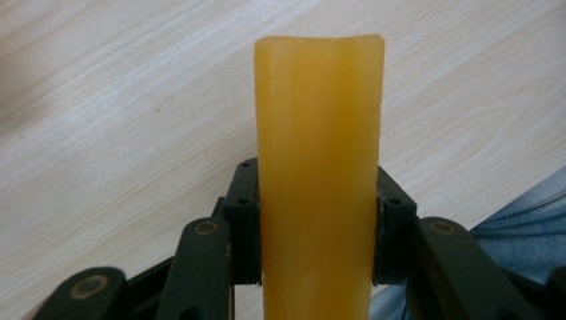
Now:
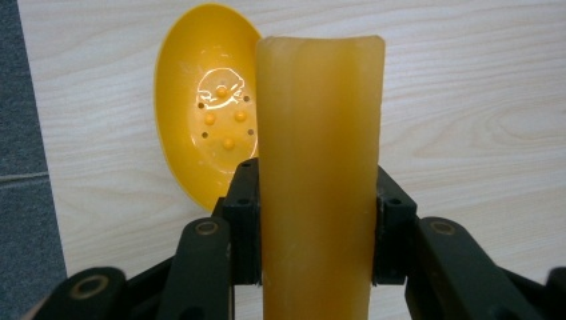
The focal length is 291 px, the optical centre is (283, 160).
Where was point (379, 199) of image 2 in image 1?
on the gripper
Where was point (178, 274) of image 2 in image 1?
on the gripper
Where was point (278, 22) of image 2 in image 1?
out of view
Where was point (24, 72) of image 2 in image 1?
out of view
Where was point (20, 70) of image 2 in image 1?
out of view
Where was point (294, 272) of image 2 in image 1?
moved
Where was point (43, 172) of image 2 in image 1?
out of view
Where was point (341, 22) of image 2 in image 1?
out of view
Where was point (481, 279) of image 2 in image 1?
on the gripper
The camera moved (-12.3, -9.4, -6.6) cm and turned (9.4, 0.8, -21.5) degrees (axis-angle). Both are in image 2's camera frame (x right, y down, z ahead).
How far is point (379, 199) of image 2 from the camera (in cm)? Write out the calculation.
Match in image 1: it moves with the camera, so can't triangulate
Depth ≈ 7.9 cm
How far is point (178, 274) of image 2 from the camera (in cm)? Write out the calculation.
Match in image 1: it moves with the camera, so can't triangulate
Depth ≈ 5.7 cm
